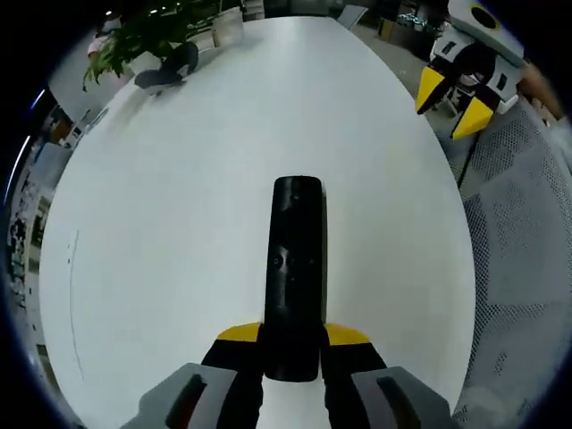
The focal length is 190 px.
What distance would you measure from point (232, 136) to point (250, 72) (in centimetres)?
17.4

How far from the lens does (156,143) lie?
0.203 metres

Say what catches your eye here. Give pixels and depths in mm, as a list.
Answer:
- remote (294, 268): 124 mm
- white table (179, 223): 164 mm

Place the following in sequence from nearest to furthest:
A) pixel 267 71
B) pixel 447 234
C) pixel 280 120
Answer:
pixel 447 234
pixel 280 120
pixel 267 71

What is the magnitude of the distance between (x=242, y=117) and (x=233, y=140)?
1.65 inches

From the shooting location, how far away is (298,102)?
0.207m

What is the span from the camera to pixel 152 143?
0.670ft

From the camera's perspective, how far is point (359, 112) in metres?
0.199

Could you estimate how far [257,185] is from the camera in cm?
17.2

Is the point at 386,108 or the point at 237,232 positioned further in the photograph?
the point at 386,108

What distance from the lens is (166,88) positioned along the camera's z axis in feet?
0.860

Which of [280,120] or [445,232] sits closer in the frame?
[445,232]

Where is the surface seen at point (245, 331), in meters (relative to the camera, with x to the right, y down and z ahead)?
(-0.028, 0.058, 0.092)

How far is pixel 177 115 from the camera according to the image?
0.219 m

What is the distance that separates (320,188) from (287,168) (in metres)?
0.053

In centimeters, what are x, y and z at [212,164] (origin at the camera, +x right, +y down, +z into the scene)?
(-8.9, -6.7, 18.2)

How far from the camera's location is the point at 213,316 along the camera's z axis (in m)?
0.138

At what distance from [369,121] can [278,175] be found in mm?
137
